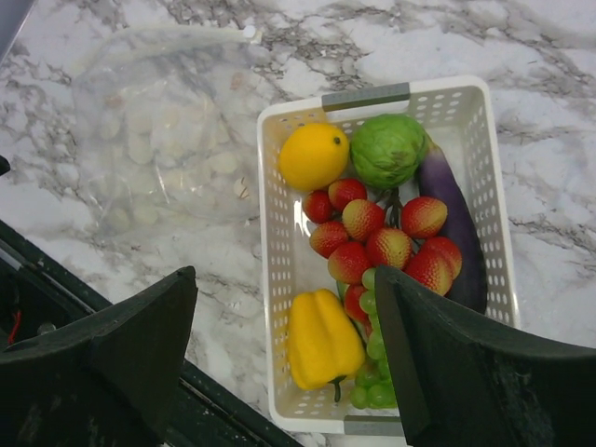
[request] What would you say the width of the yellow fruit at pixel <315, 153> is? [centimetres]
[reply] 7.4 cm
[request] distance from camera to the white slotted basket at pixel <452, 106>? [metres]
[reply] 0.347 m
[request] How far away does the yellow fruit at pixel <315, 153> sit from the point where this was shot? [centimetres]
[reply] 33.9 cm
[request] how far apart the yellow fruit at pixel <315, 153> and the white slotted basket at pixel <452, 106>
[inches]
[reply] 5.5 in
